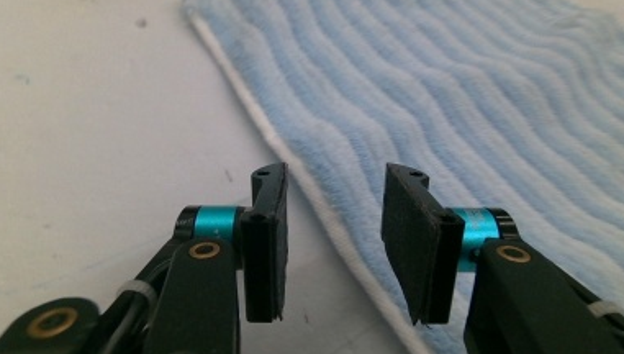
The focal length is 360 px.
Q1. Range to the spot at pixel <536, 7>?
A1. 271 millimeters

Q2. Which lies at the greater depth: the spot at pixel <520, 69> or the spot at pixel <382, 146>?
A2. the spot at pixel <520, 69>

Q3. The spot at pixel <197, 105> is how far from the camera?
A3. 149 millimeters

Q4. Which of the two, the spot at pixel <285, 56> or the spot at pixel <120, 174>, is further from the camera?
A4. the spot at pixel <285, 56>

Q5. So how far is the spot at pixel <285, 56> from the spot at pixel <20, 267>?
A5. 138 millimeters

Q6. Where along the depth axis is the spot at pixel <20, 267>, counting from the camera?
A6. 100 millimeters

